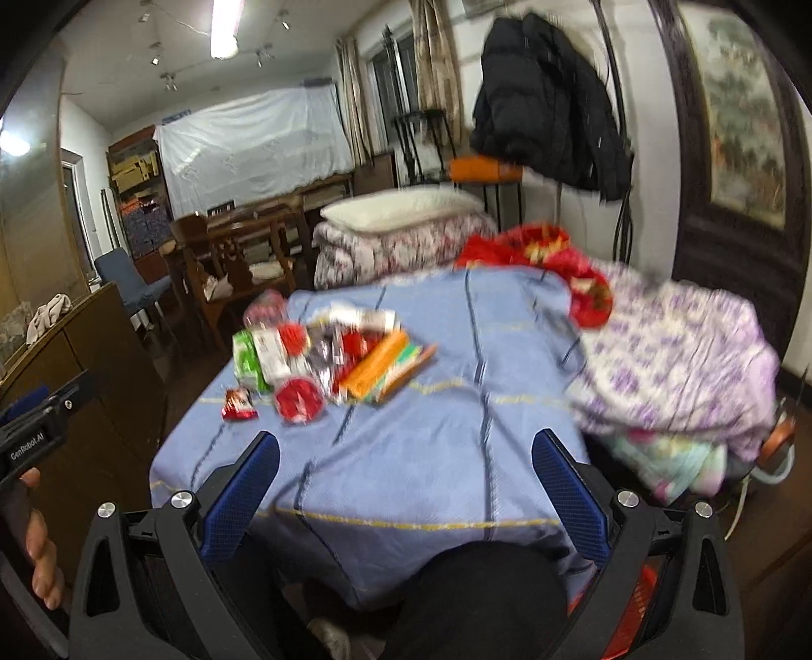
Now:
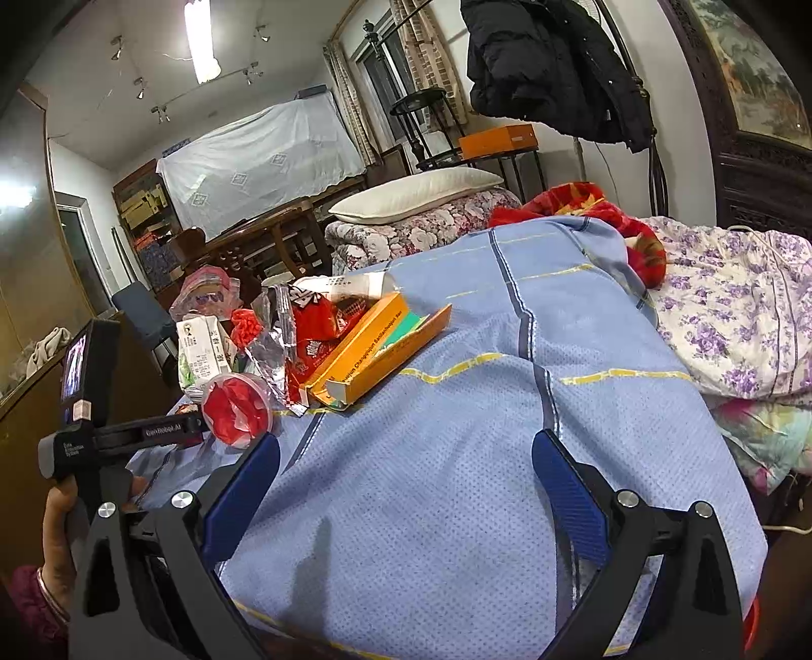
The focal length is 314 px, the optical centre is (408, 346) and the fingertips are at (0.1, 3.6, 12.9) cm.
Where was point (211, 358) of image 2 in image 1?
[277, 360]
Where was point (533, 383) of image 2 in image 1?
[479, 399]
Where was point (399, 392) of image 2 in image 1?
[406, 396]
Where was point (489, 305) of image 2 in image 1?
[460, 346]
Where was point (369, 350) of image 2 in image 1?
[385, 367]
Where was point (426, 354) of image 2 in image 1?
[422, 375]
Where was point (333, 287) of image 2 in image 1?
[360, 320]
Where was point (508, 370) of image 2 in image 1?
[467, 390]
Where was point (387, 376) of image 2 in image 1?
[400, 386]
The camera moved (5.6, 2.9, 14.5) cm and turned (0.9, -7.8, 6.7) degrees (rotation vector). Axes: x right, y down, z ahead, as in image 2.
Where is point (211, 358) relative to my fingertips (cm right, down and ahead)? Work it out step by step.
Match in image 1: (277, 360)
Lens distortion: too large to triangulate
Estimated depth ≈ 21.0 cm
Right of the camera ≈ -15.3 cm
Down from the camera ≈ 0.9 cm
Offset = (right, down, depth) - fingertips = (-15.3, 0.9, 21.0) - (0.1, 3.6, 12.9) = (-15.4, -2.7, 8.1) cm
If I closed now, would that point be between the fingertips? no
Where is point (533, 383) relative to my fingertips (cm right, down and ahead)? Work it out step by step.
Match in image 1: (479, 399)
Lens distortion: too large to triangulate
Estimated depth ≈ 15.3 cm
Right of the camera ≈ 6.5 cm
Down from the camera ≈ 1.9 cm
Offset = (right, down, depth) - fingertips = (6.5, 1.9, 15.3) - (0.1, 3.6, 12.9) = (6.4, -1.7, 2.4) cm
If I closed now, would that point be between the fingertips? no
